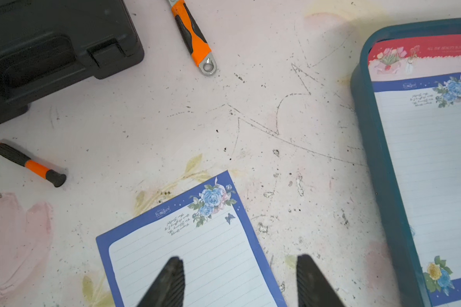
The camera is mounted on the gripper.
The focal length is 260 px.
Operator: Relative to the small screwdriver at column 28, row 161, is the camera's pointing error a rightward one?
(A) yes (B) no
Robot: (A) yes
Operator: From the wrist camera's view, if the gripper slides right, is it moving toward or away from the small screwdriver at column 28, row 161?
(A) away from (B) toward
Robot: (A) away from
